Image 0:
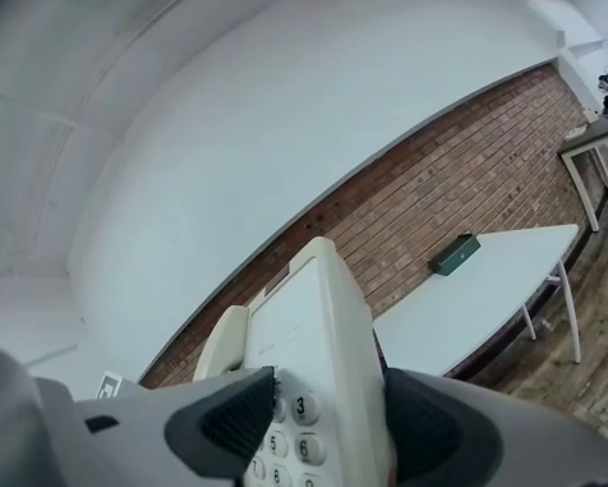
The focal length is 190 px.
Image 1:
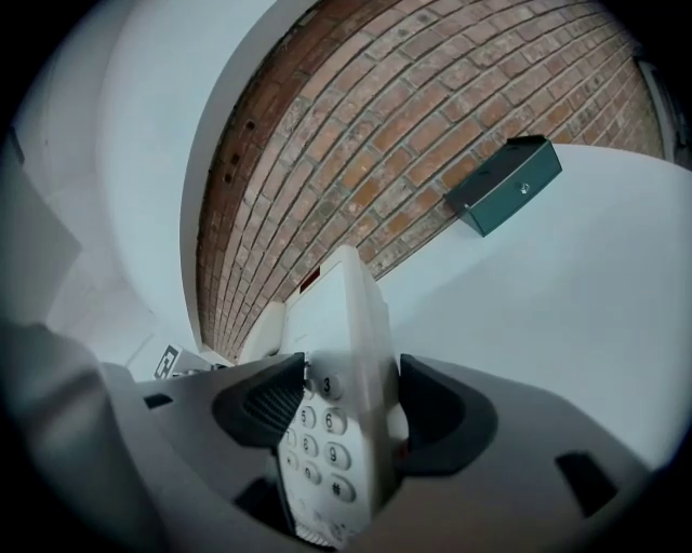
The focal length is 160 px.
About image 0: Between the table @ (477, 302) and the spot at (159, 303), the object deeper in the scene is the spot at (159, 303).
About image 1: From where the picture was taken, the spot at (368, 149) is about 339mm away.
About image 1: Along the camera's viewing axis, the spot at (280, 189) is 439mm out.
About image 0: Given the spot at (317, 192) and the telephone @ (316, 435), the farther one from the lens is the spot at (317, 192).
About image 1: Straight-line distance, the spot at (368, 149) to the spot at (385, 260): 315mm.
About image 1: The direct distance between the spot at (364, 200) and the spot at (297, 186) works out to 198mm.
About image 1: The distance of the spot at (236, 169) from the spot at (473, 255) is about 698mm.
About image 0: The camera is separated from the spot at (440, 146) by 933mm.
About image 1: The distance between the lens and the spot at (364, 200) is 413mm.
